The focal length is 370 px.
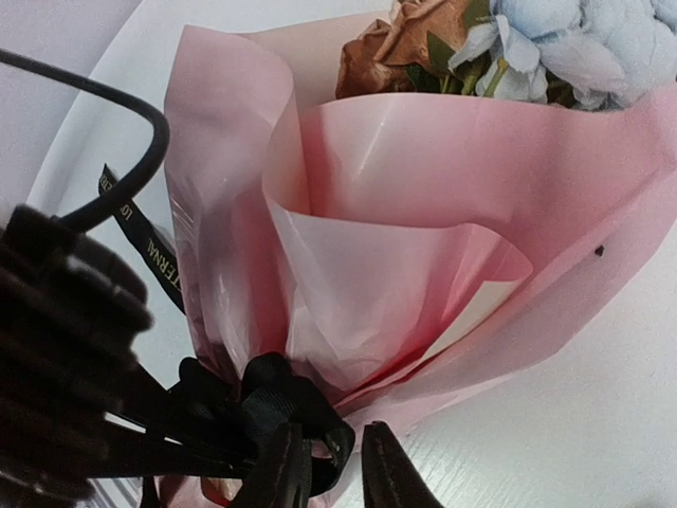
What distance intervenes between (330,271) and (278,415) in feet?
0.16

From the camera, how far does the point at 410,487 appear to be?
6.1 centimetres

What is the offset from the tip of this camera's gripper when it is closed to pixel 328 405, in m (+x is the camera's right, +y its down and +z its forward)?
(-0.003, -0.007, 0.007)

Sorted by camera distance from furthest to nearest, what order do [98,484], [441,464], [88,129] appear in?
1. [88,129]
2. [98,484]
3. [441,464]

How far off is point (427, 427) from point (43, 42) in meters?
0.66

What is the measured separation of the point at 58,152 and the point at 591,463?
640 millimetres

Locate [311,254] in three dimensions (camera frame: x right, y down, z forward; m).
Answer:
(-0.005, 0.000, 0.086)

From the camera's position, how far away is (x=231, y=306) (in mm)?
129

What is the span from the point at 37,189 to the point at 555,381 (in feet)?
2.08

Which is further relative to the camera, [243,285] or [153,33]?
[153,33]

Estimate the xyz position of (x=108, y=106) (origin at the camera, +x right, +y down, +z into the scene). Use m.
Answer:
(-0.274, -0.182, 0.366)

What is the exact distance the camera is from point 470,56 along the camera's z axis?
0.376 feet

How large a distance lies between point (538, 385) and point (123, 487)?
29.8 cm

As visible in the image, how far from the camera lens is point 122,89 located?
36.1 centimetres

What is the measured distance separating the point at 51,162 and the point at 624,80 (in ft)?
2.03

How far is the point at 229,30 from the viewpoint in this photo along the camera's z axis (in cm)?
29.6

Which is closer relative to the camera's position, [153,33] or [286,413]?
[286,413]

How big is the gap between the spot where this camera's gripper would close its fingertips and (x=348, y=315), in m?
0.04

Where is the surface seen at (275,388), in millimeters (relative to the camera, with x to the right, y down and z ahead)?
(-17, 42, 109)

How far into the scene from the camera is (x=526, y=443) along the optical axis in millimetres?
138

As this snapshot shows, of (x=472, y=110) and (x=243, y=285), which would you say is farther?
(x=243, y=285)

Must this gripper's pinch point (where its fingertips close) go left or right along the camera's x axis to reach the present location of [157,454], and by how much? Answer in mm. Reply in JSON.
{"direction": "left", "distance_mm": 56}

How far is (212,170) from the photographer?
0.12 m

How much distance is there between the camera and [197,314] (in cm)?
14.7

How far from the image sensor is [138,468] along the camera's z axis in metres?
0.09

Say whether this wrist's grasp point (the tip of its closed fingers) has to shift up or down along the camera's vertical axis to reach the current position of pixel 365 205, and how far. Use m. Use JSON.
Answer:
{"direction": "up", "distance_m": 0.066}

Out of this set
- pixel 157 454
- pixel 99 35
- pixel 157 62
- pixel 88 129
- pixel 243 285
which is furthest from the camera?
pixel 99 35
